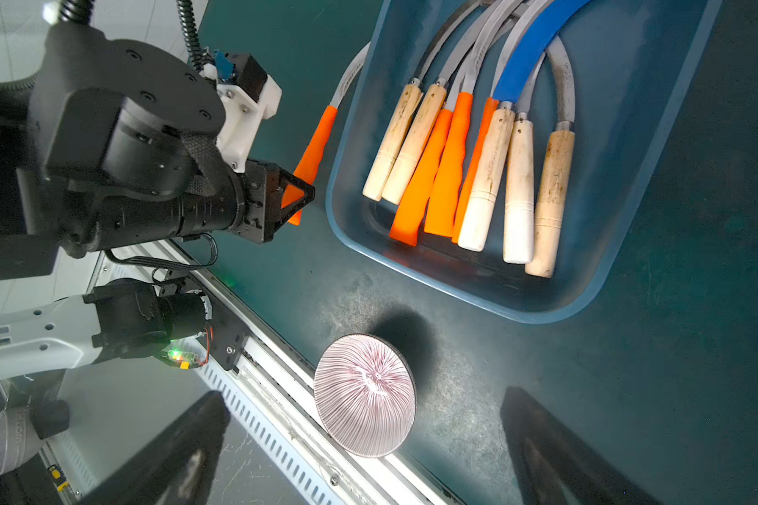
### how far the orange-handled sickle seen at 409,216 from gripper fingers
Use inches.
About 9.6 inches.

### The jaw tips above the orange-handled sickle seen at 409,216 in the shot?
No.

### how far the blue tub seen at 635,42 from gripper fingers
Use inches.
About 15.0 inches.

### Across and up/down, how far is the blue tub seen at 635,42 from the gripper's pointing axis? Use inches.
Right 10.0 inches, up 5.1 inches.

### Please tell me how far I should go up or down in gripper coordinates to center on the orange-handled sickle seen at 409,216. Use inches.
Down 1.0 inches.

